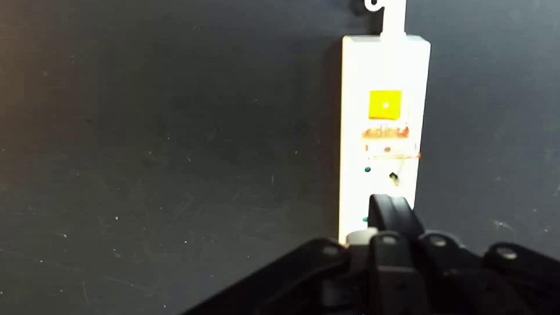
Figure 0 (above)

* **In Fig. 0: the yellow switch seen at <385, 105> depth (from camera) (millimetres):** 284
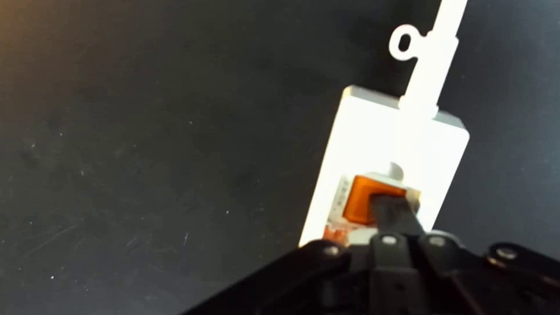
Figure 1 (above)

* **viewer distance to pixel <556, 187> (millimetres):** 186
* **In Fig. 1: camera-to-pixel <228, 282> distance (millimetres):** 240
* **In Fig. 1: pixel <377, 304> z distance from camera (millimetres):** 89
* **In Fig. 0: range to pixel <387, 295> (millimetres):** 91
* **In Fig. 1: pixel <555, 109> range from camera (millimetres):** 177
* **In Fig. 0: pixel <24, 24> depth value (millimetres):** 291
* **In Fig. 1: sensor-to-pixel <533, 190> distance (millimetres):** 189
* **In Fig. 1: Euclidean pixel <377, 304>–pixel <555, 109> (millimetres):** 142
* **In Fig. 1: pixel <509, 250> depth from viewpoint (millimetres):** 116
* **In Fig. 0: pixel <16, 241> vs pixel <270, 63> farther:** pixel <16, 241>
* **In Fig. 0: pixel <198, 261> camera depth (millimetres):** 365
